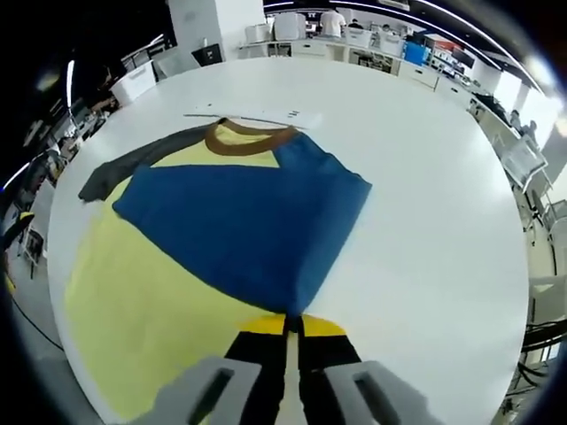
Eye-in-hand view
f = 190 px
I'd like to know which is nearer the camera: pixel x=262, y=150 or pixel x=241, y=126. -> pixel x=262, y=150
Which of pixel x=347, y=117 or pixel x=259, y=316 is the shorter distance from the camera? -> pixel x=259, y=316
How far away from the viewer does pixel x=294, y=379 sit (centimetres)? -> 9.9cm
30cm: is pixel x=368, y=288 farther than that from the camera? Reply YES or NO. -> NO
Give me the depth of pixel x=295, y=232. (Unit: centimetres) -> 14.6cm
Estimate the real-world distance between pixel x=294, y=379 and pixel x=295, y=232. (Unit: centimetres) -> 11.2cm
